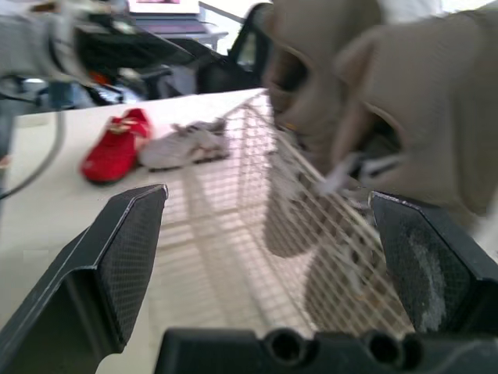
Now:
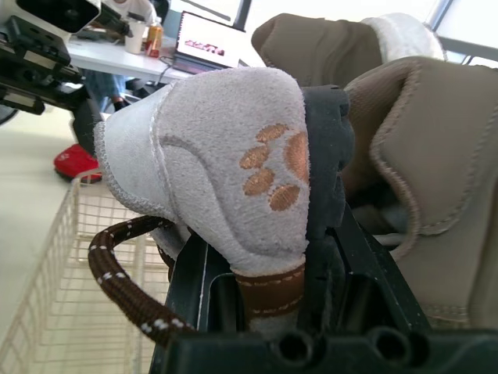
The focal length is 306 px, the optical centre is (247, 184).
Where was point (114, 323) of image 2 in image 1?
[200, 290]
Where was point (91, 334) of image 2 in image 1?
[188, 303]
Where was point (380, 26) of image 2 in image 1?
out of view
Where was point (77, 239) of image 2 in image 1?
hidden
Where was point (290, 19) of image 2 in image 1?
out of view
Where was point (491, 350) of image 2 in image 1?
on the gripper
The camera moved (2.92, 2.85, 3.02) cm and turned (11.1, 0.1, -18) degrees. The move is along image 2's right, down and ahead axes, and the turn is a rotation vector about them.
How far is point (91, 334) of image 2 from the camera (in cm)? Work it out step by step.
Match in image 1: (188, 303)
Lens distortion: small
With the camera's turn undone = (188, 303) rotated by (-11.1, -0.1, 18) degrees = (135, 349)
Parallax in x = 135 − 91 = 44 px
Pixels from centre = 135 − 247 = -112 px
Depth = (focal length × move right − pixels from centre × move ahead) / parallax = (306 × 2.92 − (-112) × 3.02) / 44 = (893.52 − (-338.24)) / 44 = 1231.76 / 44 = 28.0 cm
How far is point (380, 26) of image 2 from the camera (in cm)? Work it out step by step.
Match in image 1: out of view, so can't triangulate
Depth by eye ≈ 18.0 cm
